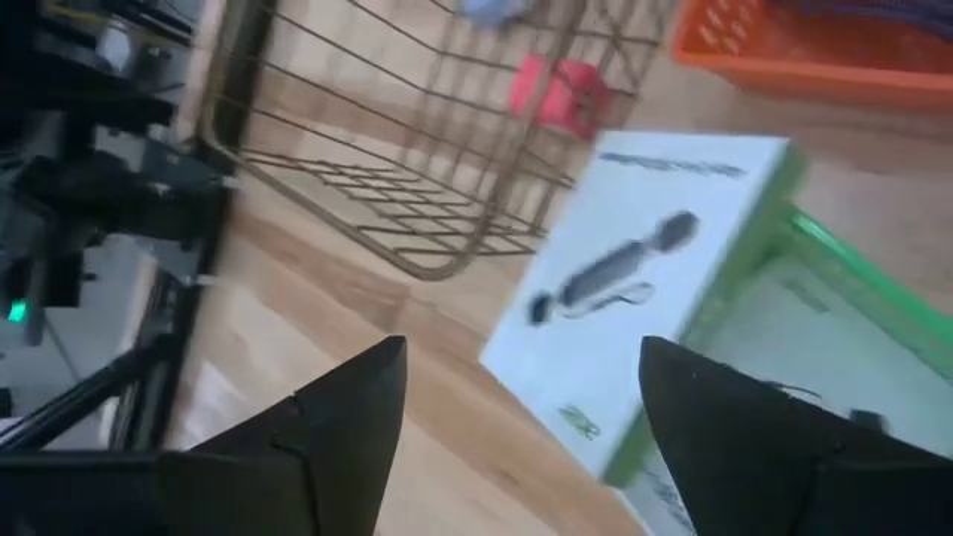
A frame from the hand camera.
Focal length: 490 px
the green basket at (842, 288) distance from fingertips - 14.4 centimetres
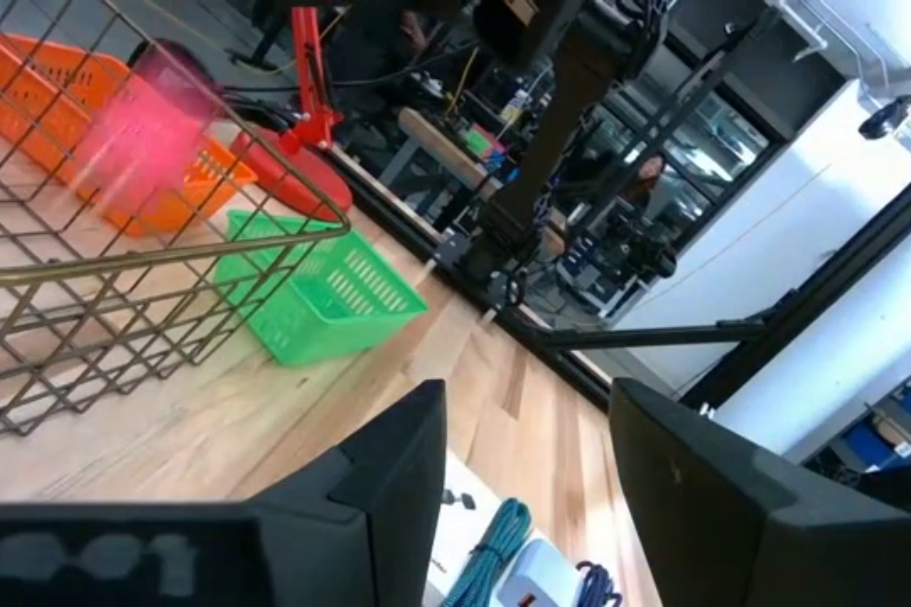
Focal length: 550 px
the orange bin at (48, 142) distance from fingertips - 41.2 centimetres
